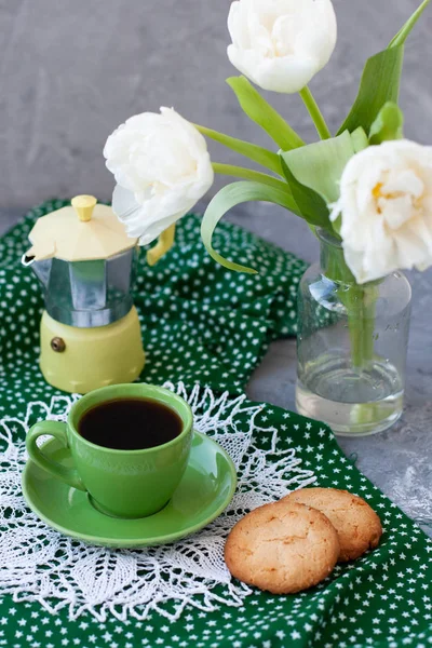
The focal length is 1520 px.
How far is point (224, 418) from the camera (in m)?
1.016
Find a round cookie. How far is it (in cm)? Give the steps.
Position in the image: (282, 548)
Endpoints: (225, 553), (338, 543)
Apparent size = sqrt((338 - 225)**2 + (553 - 543)**2) = 113 px
True size ~ 6.4 cm
Depth = focal length * true size / apparent size = 1520 * 6.4 / 113 = 86.1 cm
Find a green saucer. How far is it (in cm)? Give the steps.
Position in the image: (144, 530)
Endpoints: (31, 509), (232, 494)
Apparent size = sqrt((232 - 31)**2 + (509 - 494)**2) = 202 px
True size ~ 12.0 cm
Depth = focal length * true size / apparent size = 1520 * 12.0 / 202 = 90.3 cm
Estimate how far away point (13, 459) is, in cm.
97.4
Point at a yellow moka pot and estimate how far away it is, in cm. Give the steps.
Position in the image: (85, 297)
Endpoints: (77, 198), (96, 388)
Apparent size = sqrt((96 - 77)**2 + (388 - 198)**2) = 191 px
True size ~ 13.1 cm
Depth = focal length * true size / apparent size = 1520 * 13.1 / 191 = 104.3 cm
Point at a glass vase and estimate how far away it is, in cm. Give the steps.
Position in the image: (350, 345)
Endpoints: (339, 241), (359, 433)
Apparent size = sqrt((359 - 339)**2 + (433 - 241)**2) = 193 px
True size ~ 12.8 cm
Depth = focal length * true size / apparent size = 1520 * 12.8 / 193 = 100.8 cm
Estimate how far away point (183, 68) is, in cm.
134.1
